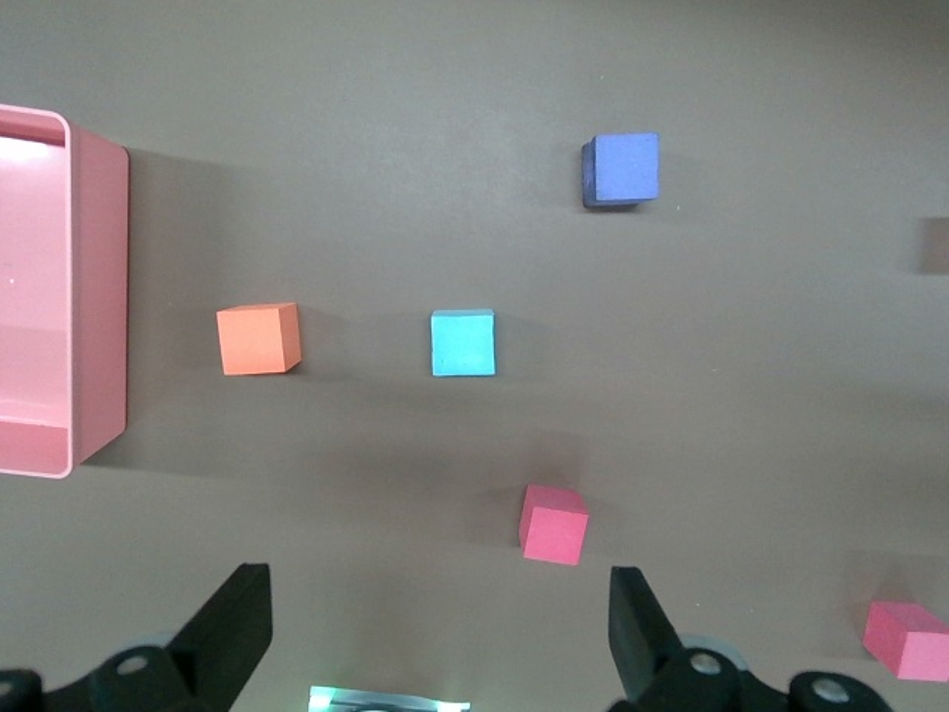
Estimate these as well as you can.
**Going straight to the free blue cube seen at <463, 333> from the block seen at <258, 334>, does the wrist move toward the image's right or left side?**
Right

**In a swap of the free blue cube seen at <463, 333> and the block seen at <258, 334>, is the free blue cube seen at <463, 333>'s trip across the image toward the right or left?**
Left

